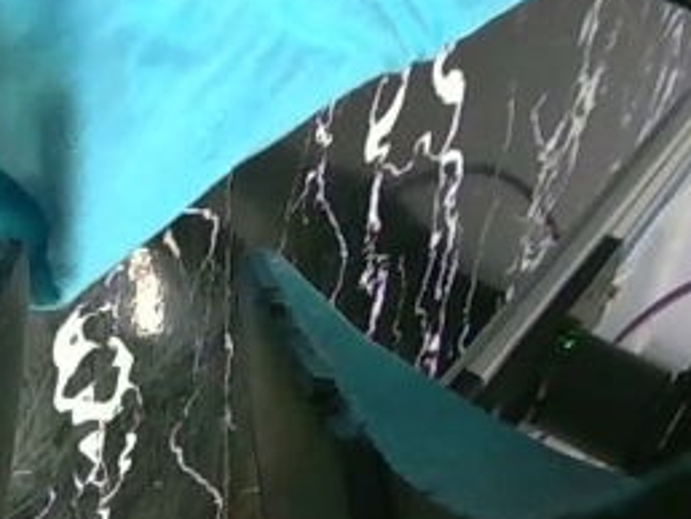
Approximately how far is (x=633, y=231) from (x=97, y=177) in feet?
1.943

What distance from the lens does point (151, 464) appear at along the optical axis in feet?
0.947

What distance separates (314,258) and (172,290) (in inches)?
2.90

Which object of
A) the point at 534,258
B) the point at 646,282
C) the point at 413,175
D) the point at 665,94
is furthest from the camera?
the point at 646,282

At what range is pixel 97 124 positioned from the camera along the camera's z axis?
166 millimetres

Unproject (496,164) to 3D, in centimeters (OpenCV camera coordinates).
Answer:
(5.9, -3.9, 43.8)

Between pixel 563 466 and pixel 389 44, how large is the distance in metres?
0.195

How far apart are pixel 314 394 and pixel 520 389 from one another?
0.508 metres

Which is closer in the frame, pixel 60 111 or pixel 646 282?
pixel 60 111

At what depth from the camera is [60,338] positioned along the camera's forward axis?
22.6 cm

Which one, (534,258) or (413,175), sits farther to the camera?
(534,258)

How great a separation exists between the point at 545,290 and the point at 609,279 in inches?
4.04

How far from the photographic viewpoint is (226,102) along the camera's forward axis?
203mm

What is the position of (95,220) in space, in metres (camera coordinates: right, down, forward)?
(-0.043, -0.006, 0.177)

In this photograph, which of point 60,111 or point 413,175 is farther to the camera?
point 413,175

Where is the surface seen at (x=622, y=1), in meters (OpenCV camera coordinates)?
(0.125, -0.119, 0.496)

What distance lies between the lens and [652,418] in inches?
22.85

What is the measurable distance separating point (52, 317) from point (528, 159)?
0.962 ft

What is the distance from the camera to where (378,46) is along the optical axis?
0.260 m

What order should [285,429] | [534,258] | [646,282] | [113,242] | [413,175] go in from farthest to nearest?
[646,282], [534,258], [413,175], [113,242], [285,429]

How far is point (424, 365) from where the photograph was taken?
0.466 metres

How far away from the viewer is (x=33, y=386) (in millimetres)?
225

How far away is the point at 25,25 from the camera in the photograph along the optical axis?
0.479 feet
